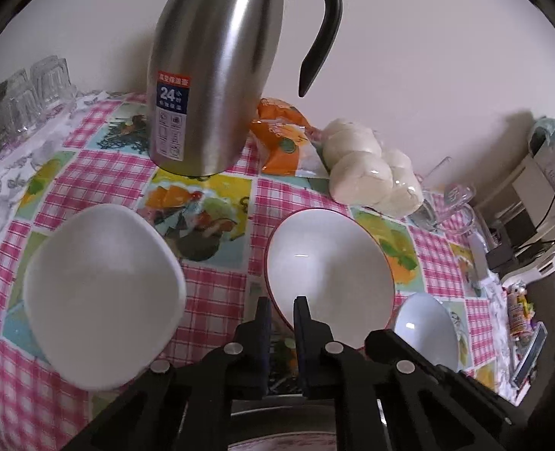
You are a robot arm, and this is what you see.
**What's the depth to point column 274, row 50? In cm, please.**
18.1cm

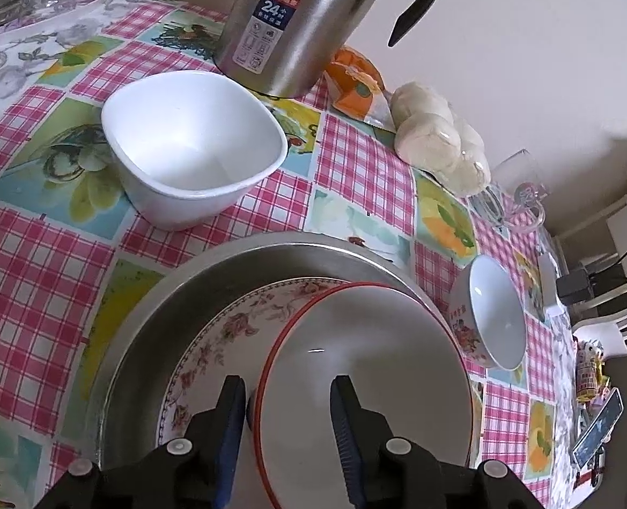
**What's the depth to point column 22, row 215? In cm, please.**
15.3cm

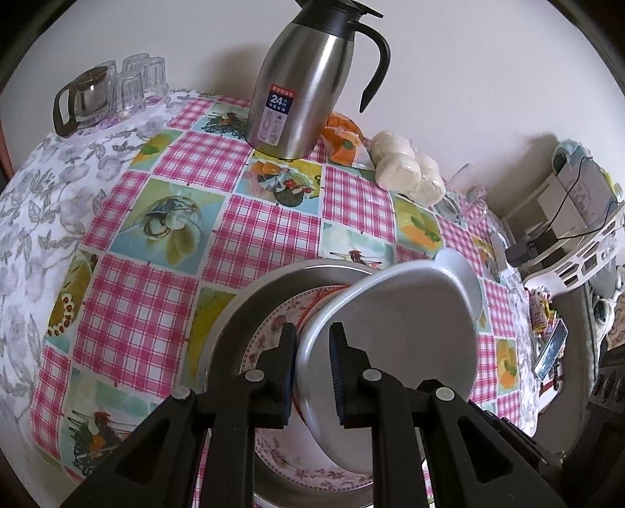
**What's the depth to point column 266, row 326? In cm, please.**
16.8cm

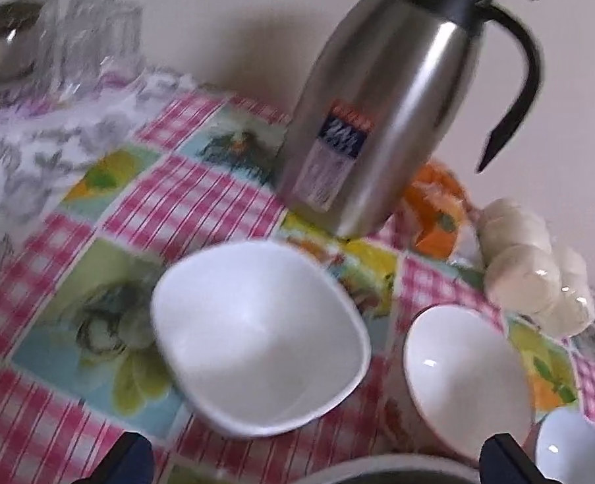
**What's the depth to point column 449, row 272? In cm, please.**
38.6cm

